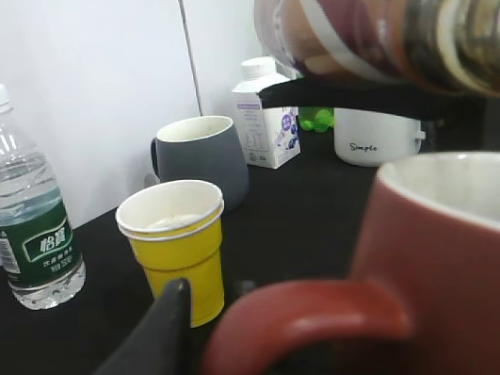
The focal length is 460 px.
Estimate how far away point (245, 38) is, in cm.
63.9
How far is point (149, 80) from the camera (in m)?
0.535
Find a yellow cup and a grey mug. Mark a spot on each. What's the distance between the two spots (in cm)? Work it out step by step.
Yellow cup: at (186, 252), depth ≈ 28.9 cm
Grey mug: at (195, 148), depth ≈ 43.6 cm
Offset across the image ≈ 7.8 cm
Depth offset = 43.6 − 28.9 = 14.7 cm
Straight-line distance = √(offset across the image² + depth offset²) = √(7.8² + 14.7²) = 16.6 cm
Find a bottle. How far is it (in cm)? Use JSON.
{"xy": [15, 187], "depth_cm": 33.6}
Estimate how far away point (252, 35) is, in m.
0.649
